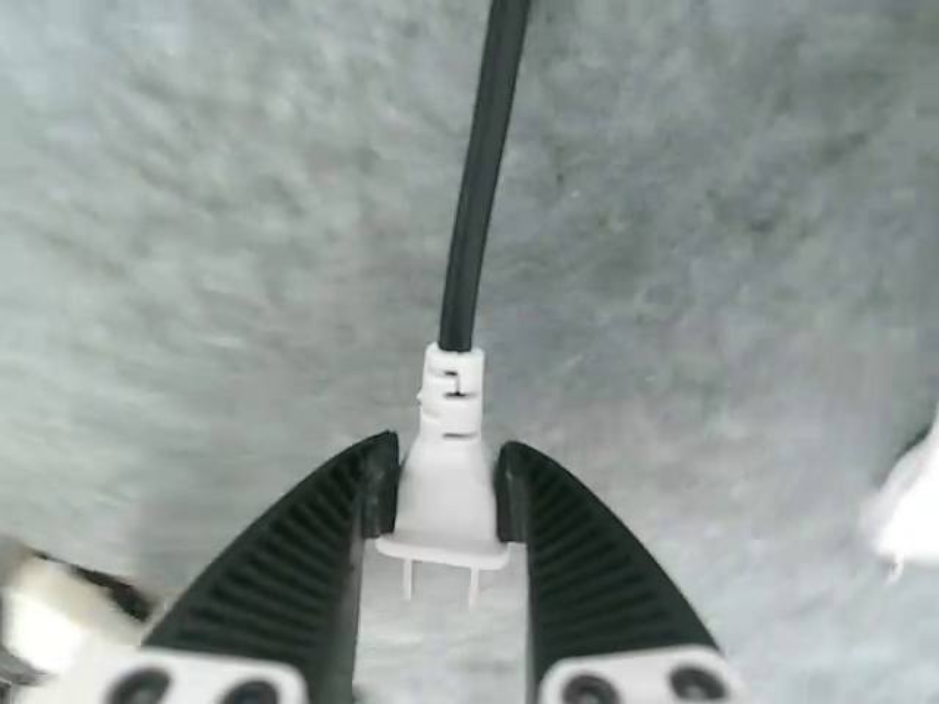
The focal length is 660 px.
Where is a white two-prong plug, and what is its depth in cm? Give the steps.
Pixel: (445, 524)
Opposite edges: (440, 564), (464, 354)
Span in pixels = sqrt((464 - 440)**2 + (564 - 354)**2) = 211 px
True span ~ 3.9 cm
Distance from the camera = focal length * true span / span in pixels = 660 * 3.9 / 211 = 12.2 cm
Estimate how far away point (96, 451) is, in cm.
18.7
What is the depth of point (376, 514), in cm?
11.4
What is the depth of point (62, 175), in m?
0.131
